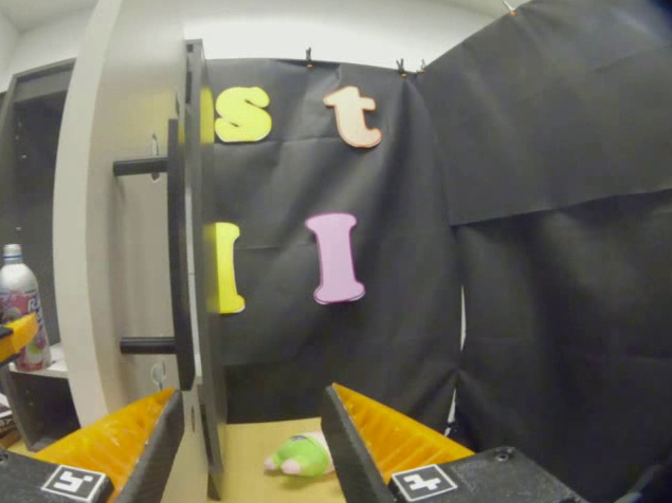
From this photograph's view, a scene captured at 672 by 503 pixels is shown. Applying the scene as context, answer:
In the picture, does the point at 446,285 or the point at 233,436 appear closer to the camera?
the point at 233,436

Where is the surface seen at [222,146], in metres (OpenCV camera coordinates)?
(-0.345, -0.387, 0.989)

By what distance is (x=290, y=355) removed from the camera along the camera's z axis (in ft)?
3.115

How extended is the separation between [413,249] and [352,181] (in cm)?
31.4

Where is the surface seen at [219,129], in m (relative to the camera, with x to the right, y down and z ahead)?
(-0.358, -0.459, 0.993)

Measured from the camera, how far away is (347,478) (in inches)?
3.65

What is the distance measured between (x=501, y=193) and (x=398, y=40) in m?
0.972

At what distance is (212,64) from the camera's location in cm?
102.0

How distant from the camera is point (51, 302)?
19.72 inches

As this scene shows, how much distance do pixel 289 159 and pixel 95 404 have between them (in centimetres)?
103.3

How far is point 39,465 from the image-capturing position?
45 millimetres

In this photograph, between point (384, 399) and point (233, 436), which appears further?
point (384, 399)

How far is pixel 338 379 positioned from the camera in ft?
3.202

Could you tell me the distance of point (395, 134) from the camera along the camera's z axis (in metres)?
1.135

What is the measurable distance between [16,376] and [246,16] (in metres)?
1.665

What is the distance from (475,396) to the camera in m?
0.990

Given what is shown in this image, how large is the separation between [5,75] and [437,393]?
96.67 inches

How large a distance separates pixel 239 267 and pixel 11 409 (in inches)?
28.87

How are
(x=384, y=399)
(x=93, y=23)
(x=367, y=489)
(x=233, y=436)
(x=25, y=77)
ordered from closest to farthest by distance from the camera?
1. (x=367, y=489)
2. (x=93, y=23)
3. (x=25, y=77)
4. (x=233, y=436)
5. (x=384, y=399)

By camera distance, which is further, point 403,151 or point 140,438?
point 403,151

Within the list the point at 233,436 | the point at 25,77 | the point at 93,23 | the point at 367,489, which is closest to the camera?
the point at 367,489

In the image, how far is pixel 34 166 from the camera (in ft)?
1.470

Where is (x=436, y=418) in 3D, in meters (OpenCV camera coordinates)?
(0.401, 0.660, 1.049)
